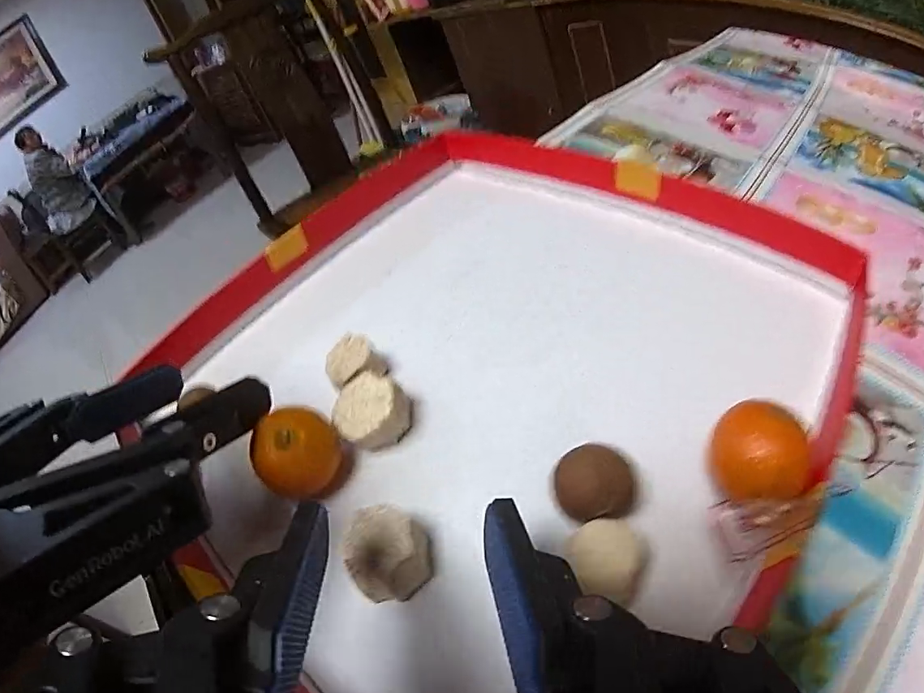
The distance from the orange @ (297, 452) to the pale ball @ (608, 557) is 103 mm.
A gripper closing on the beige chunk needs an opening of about 26 mm.
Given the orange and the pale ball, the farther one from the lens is the orange.
